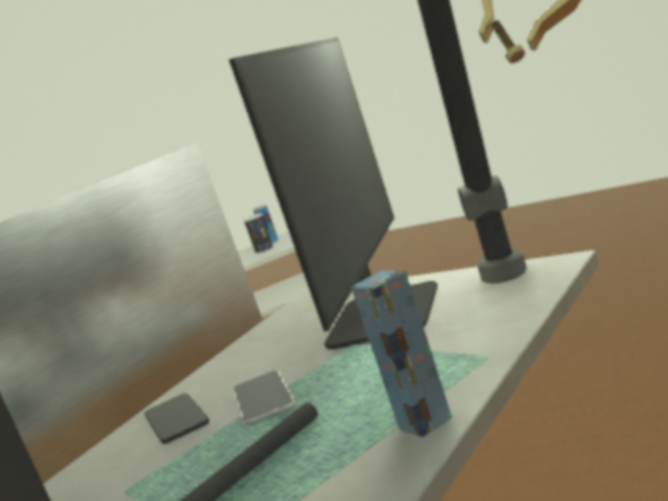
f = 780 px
| estimated depth of the spot at pixel (380, 331) | 0.85 m |
| the phone @ (263, 397) to the box @ (402, 352) straight line | 0.33 m |
| front-most of the spot at pixel (319, 342), the box @ (402, 352) | the box @ (402, 352) |
